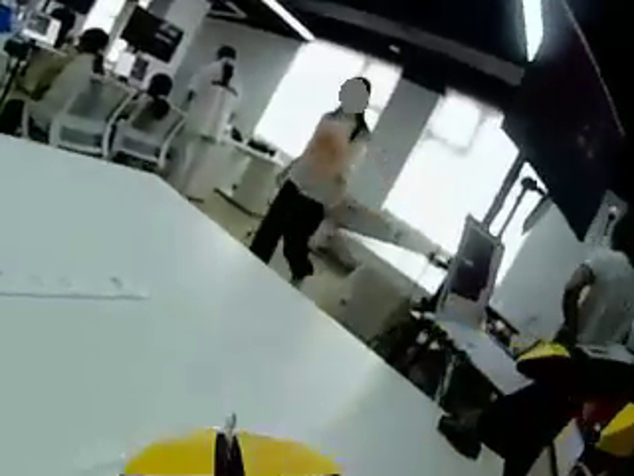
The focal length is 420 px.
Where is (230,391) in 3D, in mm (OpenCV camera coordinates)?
(-95, 179, 456)

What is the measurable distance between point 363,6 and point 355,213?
97.10 inches

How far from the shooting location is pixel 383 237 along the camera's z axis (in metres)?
4.998

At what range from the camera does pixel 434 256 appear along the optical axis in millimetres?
4598

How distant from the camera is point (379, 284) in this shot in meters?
2.348

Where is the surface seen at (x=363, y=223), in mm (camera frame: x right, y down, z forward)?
(568, -178, 5077)

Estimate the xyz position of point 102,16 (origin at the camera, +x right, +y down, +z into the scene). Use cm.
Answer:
(-318.1, -351.3, 525.9)

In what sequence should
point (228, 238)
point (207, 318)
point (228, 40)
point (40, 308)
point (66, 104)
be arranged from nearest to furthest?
point (40, 308) < point (207, 318) < point (228, 238) < point (66, 104) < point (228, 40)

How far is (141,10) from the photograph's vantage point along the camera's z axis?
296.2cm

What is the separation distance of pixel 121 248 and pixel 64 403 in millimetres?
373

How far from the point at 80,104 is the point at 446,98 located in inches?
169.09

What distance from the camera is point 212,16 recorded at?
6.188 m

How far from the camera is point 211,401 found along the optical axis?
41.8 cm

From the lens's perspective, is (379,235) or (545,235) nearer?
(545,235)

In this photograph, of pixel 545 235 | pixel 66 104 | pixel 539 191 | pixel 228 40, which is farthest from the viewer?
pixel 228 40

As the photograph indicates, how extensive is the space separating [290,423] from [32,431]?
298 millimetres

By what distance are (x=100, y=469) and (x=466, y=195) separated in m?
4.991

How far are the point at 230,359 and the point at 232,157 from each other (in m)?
4.379

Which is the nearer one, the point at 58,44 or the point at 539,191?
the point at 539,191

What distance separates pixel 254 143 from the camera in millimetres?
5292

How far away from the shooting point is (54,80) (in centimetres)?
208.2

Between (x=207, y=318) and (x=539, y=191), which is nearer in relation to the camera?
(x=207, y=318)

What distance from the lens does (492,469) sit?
24.77 inches
